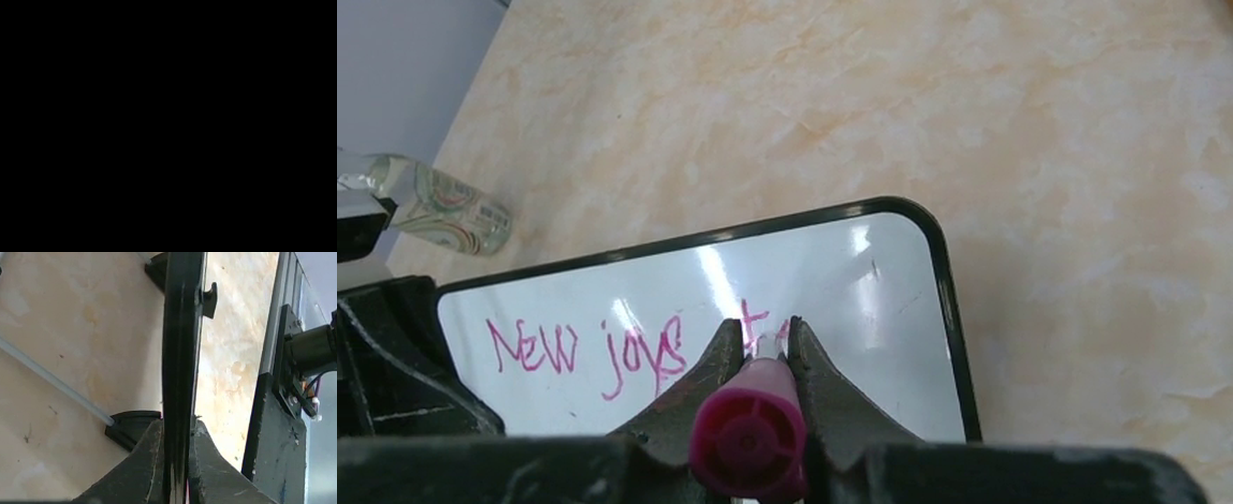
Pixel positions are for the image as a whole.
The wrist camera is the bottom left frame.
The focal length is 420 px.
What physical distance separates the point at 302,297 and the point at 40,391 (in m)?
0.619

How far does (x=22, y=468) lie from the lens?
20.0cm

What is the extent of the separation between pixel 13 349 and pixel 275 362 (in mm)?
370

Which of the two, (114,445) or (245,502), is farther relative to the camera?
(114,445)

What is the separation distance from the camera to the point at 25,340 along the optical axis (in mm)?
222

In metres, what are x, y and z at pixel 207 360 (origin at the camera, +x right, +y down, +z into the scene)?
(0.036, -0.016, 0.390)

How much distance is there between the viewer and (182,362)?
81 mm

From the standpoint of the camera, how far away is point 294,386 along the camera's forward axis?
0.537 meters

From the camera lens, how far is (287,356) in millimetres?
547

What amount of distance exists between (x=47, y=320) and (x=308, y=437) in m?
0.446

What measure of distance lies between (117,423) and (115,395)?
0.022m

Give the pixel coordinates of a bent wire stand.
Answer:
(24, 356)

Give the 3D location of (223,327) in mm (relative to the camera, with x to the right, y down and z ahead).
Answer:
(58, -53, 442)

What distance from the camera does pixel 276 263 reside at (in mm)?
691

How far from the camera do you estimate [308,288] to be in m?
0.817

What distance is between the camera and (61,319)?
0.248m

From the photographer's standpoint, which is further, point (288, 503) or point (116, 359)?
point (288, 503)
